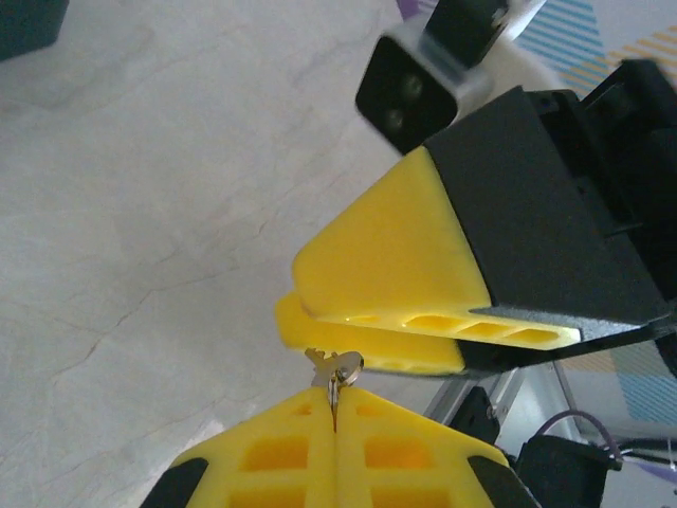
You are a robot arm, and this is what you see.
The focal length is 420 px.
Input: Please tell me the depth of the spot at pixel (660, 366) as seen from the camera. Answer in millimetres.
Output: 567 millimetres
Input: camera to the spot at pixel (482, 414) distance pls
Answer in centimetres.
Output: 47.3 centimetres
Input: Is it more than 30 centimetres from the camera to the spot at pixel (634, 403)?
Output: yes
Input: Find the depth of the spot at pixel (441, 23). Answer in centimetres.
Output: 13.7 centimetres
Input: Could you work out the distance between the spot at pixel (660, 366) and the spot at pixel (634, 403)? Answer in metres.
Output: 0.085 metres
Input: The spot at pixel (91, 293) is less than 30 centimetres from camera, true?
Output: yes
